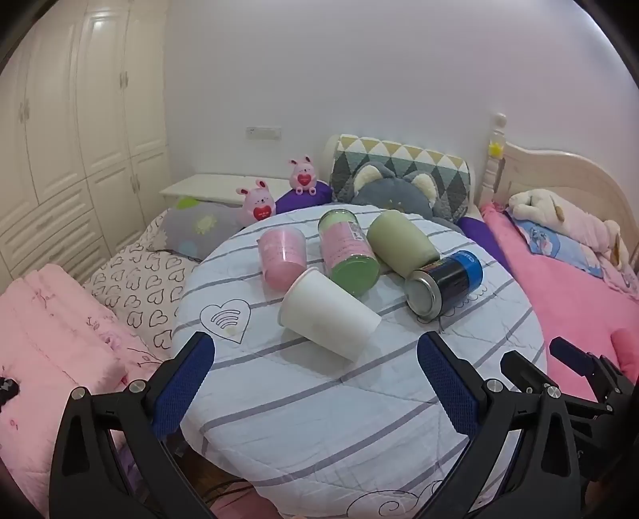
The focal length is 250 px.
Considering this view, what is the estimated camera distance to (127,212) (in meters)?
1.42

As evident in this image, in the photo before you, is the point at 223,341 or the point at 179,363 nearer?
the point at 179,363

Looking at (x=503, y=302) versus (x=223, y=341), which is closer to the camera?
(x=223, y=341)

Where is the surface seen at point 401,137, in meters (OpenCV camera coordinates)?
(0.448, -0.638, 1.082)

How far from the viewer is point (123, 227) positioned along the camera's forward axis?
140.8 cm

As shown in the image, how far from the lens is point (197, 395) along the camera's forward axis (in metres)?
0.19

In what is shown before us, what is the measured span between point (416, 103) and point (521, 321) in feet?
3.68

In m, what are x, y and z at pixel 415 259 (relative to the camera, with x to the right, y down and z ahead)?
(0.137, -0.005, 0.312)

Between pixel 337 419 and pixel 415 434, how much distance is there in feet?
0.24

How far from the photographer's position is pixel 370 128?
1117 millimetres

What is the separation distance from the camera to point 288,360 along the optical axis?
9.18 inches

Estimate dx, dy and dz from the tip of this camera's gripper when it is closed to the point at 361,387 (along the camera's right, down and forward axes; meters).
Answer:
(0.046, 0.084, 0.081)

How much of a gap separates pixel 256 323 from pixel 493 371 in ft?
0.93

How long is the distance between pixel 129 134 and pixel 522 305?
2.13 m

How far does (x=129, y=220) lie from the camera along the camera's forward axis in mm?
1445

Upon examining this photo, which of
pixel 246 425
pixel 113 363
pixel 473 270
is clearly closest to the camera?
pixel 246 425

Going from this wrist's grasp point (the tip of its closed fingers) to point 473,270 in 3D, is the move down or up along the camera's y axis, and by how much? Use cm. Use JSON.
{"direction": "up", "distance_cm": 2.4}

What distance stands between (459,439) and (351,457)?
0.336 ft

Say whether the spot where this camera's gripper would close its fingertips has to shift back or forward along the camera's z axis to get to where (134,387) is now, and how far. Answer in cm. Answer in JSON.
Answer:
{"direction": "back", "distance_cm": 7.1}

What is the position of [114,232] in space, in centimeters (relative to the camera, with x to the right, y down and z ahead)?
(-143.5, -21.5, 133.8)

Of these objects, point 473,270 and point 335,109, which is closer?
point 473,270

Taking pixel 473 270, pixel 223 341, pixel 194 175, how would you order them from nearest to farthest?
pixel 223 341, pixel 473 270, pixel 194 175

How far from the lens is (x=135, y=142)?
1282mm

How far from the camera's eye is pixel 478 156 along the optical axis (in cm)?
96.4

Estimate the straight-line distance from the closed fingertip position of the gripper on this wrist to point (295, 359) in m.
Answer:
0.12

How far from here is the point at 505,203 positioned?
99.1 cm

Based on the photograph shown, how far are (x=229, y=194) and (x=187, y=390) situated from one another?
1342 mm
